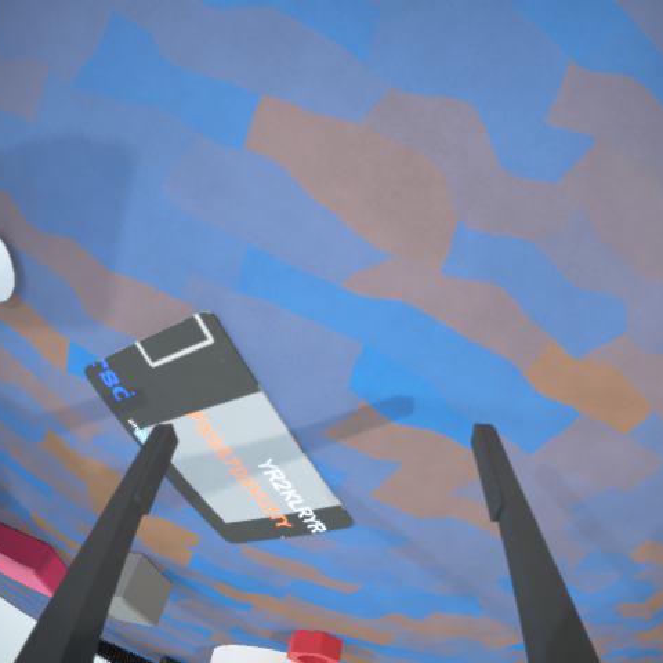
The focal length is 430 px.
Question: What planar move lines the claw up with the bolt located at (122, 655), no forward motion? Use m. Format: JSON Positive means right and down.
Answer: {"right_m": -0.174, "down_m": 0.269}

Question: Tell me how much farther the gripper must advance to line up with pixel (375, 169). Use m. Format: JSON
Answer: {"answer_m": 0.021}

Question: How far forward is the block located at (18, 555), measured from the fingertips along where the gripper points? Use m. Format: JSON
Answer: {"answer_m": 0.015}

